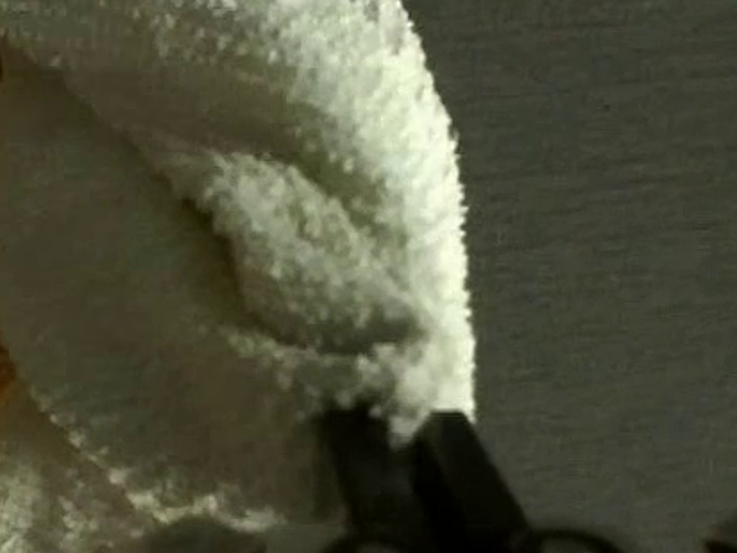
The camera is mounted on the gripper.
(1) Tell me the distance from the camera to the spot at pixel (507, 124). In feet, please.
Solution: 4.6
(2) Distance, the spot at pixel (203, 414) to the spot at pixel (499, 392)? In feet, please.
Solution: 4.4
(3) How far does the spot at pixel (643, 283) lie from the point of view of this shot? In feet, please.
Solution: 5.0
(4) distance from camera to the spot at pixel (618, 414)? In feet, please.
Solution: 5.1
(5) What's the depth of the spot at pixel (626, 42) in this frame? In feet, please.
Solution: 4.6
